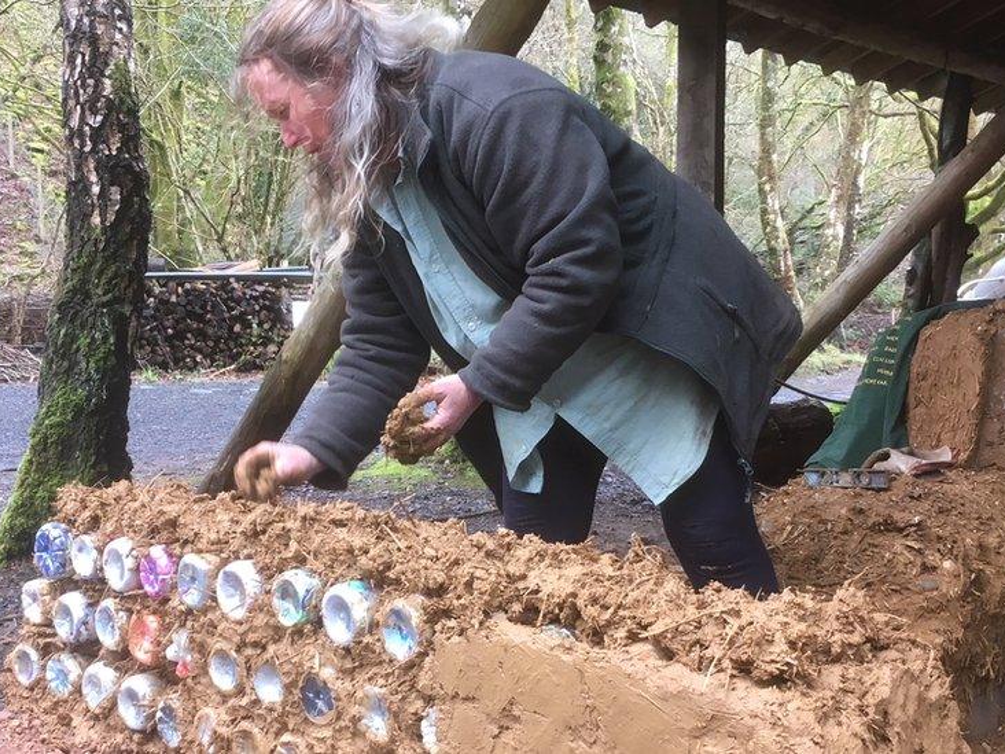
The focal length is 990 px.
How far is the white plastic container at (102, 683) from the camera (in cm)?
193.6
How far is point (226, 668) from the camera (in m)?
1.727
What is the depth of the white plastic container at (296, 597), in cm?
159.5
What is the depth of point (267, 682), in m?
1.663
